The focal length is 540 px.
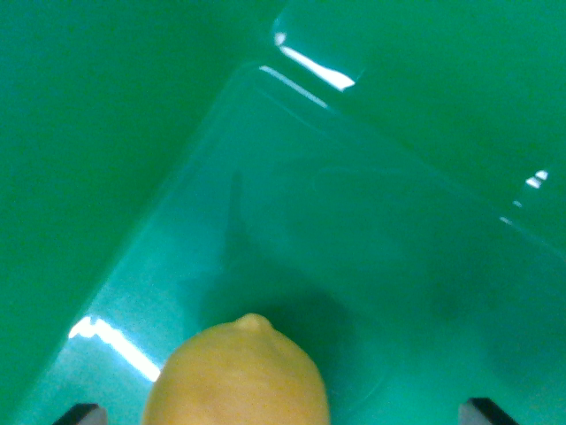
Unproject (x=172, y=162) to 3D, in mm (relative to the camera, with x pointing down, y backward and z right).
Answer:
(-19, -183, -39)

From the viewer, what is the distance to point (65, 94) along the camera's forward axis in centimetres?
11.8

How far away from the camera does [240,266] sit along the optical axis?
0.186 metres

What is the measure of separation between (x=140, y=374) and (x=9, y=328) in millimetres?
48

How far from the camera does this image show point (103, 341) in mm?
191

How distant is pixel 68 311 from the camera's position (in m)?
0.186

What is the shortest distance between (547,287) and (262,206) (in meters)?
0.098

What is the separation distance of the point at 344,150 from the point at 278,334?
0.064m

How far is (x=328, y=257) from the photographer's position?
0.183m

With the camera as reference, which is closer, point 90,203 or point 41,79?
point 41,79

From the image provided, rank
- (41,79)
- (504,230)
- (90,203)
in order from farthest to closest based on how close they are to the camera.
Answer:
1. (504,230)
2. (90,203)
3. (41,79)

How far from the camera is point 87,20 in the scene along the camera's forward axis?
0.109 metres

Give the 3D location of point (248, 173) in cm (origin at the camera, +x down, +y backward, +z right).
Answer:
(-1.5, -18.4, -1.3)

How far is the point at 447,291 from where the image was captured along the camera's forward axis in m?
0.181

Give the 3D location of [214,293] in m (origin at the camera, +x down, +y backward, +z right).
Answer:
(0.026, -0.187, -0.025)

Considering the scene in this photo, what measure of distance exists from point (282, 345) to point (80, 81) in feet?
0.285

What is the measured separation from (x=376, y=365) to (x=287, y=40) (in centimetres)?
11.1

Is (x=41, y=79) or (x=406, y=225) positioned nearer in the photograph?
(x=41, y=79)

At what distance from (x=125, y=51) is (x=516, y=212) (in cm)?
12.8

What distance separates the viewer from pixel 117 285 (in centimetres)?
19.0

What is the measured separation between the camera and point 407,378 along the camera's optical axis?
0.184m

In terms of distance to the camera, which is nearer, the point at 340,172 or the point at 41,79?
the point at 41,79

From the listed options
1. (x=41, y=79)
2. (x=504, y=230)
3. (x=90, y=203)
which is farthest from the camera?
(x=504, y=230)
